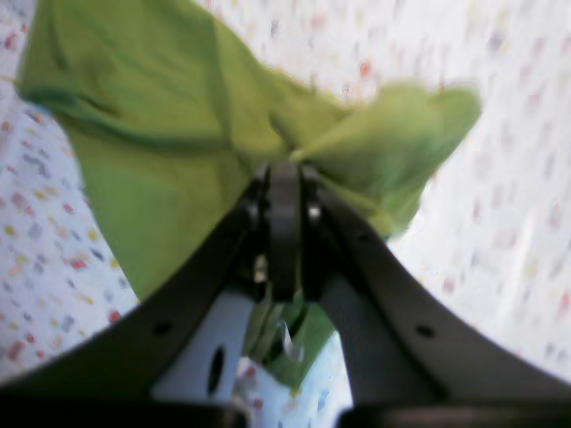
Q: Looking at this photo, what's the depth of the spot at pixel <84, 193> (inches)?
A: 13.5 inches
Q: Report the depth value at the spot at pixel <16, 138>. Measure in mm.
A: 367 millimetres
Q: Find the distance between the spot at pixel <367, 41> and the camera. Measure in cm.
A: 31.0 centimetres
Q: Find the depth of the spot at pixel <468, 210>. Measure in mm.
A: 278 millimetres
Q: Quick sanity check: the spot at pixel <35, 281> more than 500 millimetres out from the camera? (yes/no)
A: no
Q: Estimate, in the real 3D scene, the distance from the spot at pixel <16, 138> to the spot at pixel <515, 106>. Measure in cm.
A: 51.0 centimetres
